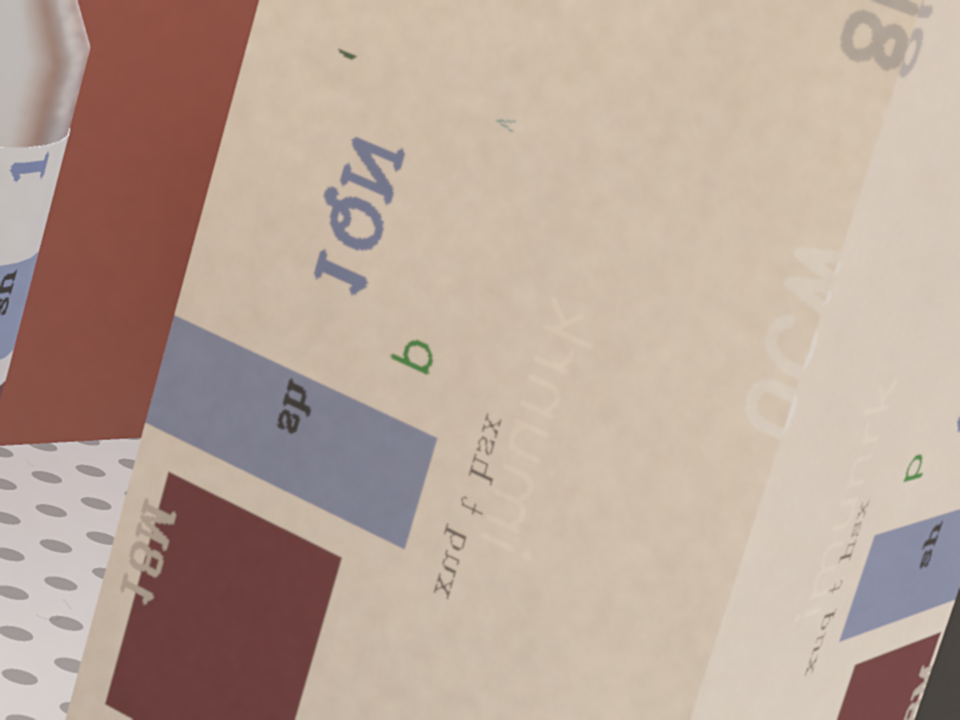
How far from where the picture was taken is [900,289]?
1.129ft

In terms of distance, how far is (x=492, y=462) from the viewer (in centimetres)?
35.0

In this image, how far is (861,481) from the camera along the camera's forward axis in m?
0.356

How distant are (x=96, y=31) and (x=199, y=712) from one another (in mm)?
212

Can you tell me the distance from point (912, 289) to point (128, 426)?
0.280m

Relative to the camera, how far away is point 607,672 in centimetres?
34.5

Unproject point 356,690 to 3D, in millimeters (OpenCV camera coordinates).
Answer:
(-13, 36, 361)

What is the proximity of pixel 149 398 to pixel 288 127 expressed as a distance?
0.250 m

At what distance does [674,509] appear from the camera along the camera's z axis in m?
0.339

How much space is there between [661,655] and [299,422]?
0.162ft

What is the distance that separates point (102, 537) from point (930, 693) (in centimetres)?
13.9

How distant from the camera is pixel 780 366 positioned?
332 mm

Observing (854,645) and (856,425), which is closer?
(856,425)

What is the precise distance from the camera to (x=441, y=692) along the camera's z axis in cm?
35.6

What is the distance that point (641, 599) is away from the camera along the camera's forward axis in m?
0.342

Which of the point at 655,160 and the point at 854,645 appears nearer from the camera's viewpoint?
the point at 655,160

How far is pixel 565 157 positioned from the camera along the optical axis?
343 mm

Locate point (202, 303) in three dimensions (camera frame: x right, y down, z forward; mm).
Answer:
(-31, -6, 368)

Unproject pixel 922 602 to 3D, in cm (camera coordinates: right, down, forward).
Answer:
(5.1, 2.8, 38.7)
